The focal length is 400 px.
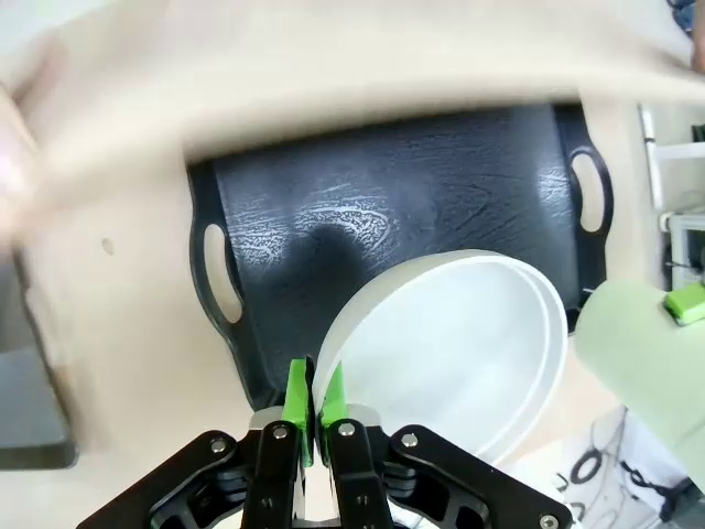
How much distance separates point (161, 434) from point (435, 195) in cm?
35.6

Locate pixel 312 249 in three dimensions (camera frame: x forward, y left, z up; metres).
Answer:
(0.346, 0.028, 0.020)

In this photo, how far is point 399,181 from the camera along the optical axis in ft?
1.147

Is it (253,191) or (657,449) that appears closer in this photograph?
(253,191)

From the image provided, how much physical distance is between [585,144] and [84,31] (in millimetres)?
530

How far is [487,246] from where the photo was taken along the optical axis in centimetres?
37.3

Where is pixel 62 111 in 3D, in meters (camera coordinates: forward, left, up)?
(0.291, 0.267, 0.153)

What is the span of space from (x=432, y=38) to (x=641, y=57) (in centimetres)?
33.8

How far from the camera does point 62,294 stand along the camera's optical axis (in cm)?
31.6

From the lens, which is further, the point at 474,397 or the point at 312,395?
the point at 474,397

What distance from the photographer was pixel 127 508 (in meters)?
0.074

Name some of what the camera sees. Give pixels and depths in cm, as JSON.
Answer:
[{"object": "tray", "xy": [364, 220], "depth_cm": 35.0}]

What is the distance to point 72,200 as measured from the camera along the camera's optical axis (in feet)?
1.005

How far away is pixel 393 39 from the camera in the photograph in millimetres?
333

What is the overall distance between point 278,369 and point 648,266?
0.490 metres

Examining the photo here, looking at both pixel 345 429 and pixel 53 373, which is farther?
pixel 53 373

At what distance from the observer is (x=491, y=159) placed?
362 millimetres

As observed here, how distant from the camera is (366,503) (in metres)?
0.083
